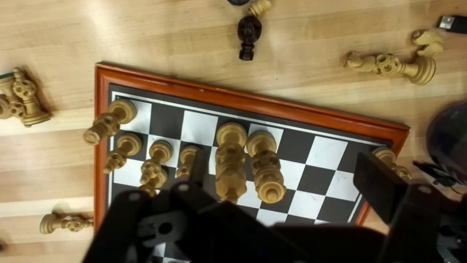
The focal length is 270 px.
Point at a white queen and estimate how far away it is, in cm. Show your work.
Position in the image: (270, 168)
Edge pixels: (252, 170), (280, 164)
Size in the image = √((280 - 252)² + (170 - 164)²) = 29 px
Actual size ≈ 2.9 cm
Distance from the camera = focal length × actual size / size in the image = 270 × 2.9 / 29 = 27.0 cm
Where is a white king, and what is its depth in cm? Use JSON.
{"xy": [230, 161], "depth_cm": 24.7}
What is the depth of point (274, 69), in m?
0.310
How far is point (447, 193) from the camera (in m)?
0.368
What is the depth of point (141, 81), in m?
0.303
